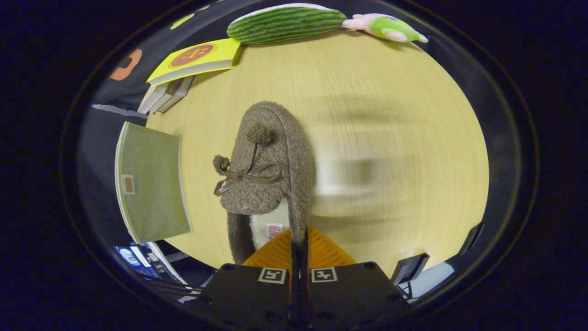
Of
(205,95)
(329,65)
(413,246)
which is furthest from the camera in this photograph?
(205,95)

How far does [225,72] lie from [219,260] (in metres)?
0.530

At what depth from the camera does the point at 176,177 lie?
26.9 centimetres

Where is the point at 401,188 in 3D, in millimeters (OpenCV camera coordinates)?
(136, 26, 165)

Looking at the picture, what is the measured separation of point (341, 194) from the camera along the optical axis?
0.610 ft

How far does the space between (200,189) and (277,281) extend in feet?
0.912

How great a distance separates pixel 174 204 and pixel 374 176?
39.5 cm

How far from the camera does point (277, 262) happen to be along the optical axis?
0.085 meters

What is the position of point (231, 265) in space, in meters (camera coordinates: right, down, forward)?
(-0.041, 0.065, 0.067)

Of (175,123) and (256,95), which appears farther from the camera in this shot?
(175,123)

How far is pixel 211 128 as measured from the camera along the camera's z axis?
0.851 feet

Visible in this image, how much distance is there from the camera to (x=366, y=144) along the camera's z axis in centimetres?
18.3

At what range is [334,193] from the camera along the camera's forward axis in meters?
0.188

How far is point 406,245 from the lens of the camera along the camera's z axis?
0.151 meters

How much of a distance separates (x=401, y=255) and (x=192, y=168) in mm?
430

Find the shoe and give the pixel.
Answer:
(268,174)

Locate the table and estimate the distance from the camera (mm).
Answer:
(367, 92), 187 mm

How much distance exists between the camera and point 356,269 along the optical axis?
0.210ft

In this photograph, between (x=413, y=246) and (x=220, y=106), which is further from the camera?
(x=220, y=106)
